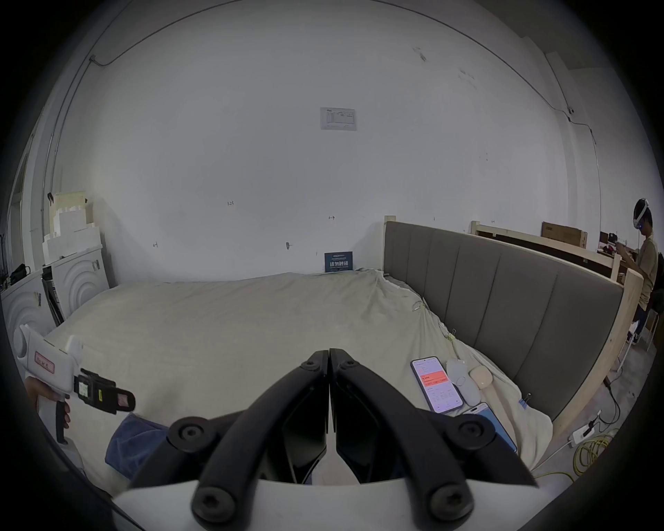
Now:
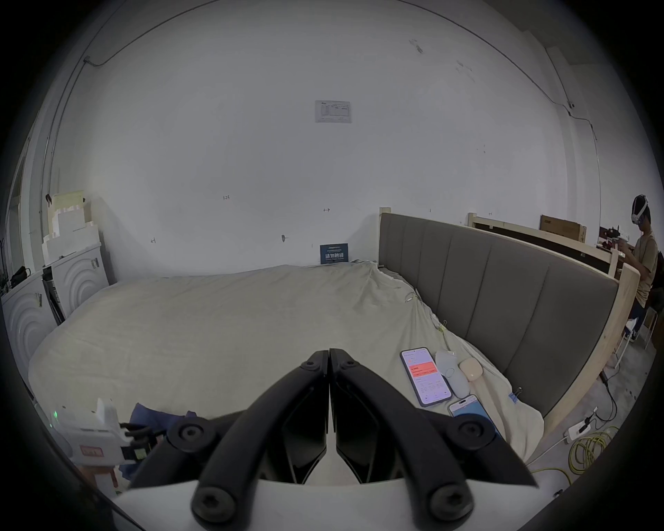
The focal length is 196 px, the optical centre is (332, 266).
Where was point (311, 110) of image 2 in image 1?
[317, 117]
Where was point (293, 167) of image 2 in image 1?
[299, 174]
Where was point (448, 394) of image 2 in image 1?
[460, 403]
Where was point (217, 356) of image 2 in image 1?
[222, 366]
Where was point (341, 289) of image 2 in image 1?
[347, 297]
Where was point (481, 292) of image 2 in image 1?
[491, 300]
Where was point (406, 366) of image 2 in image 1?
[417, 376]
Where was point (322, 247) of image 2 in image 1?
[326, 255]
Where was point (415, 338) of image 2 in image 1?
[425, 348]
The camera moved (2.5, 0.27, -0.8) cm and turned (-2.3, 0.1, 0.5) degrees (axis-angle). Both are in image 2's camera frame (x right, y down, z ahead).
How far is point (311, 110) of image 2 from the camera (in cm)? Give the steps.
Same point in image 1: (317, 117)
Lens distortion: too large to triangulate
Depth by eye ≈ 94.5 cm
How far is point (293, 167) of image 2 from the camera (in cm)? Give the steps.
Same point in image 1: (299, 174)
Lens distortion: too large to triangulate
Depth by eye ≈ 104.8 cm
